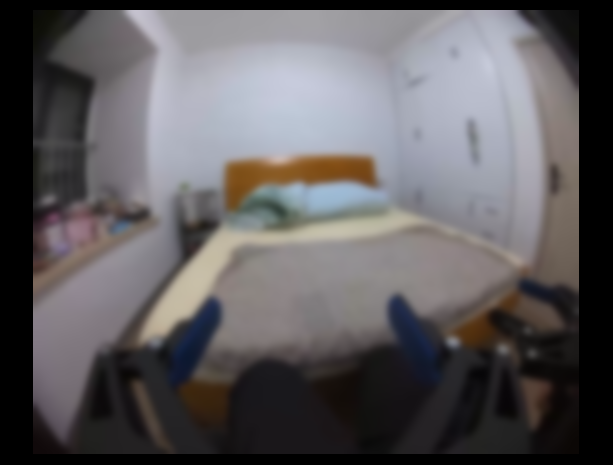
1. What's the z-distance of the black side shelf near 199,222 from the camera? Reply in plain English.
It's about 209 cm away.
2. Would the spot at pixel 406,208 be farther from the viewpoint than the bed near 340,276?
Yes.
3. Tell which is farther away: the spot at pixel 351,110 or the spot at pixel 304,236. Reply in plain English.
The spot at pixel 351,110, by depth.
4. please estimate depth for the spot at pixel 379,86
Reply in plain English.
Estimated at 218 cm.
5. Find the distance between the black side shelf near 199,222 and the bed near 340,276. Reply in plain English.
186 cm
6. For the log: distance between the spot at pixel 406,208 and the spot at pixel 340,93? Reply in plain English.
Roughly 172 cm in a straight line.
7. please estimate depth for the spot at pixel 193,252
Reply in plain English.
Its depth is about 206 cm.
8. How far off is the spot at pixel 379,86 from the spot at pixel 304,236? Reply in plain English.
Just about 248 cm.
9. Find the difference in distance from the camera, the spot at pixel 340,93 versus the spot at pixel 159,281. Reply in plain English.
68 cm, approximately.
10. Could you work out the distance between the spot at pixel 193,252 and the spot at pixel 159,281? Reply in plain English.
Somewhere around 62 cm.
